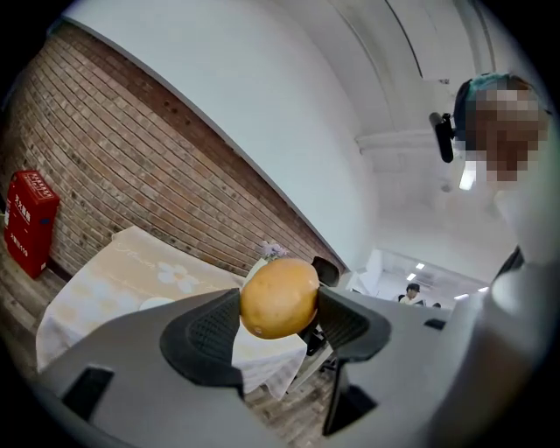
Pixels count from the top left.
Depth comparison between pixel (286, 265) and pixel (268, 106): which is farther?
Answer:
Pixel (268, 106)
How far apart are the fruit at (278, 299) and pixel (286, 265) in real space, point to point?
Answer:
2.6cm
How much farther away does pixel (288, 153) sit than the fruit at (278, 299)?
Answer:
82.9cm
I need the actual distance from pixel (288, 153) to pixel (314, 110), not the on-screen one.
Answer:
56.9cm
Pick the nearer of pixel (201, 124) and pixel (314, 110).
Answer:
Pixel (201, 124)
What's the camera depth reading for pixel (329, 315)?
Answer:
7.3cm
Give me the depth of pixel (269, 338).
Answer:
8.1cm
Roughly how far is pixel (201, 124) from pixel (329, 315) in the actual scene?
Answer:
102.9cm
